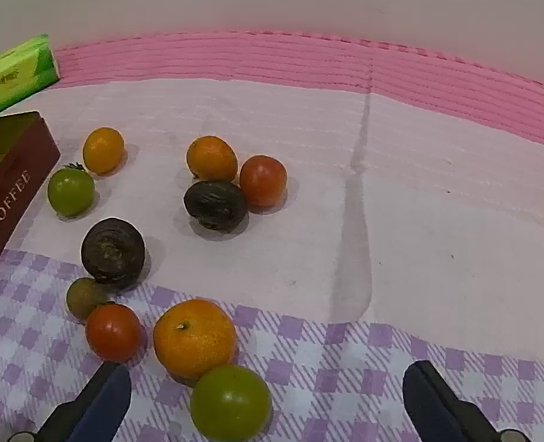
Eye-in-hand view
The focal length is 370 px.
Which one is less deep in the scene, the cloth near (447, 228) or the spot at (404, 142)?
The cloth near (447, 228)
Would the spot at (42, 273) be farther from the viewpoint than the spot at (144, 441)?
Yes
Estimate the camera's range to the spot at (460, 238).
~225mm
Between the cloth near (447, 228) and the spot at (42, 273), what's the distance?
~278mm
The spot at (446, 301) or the spot at (177, 338), which one's closer?
The spot at (177, 338)
how about the spot at (504, 22), is it farther than 200mm from the camera
Yes
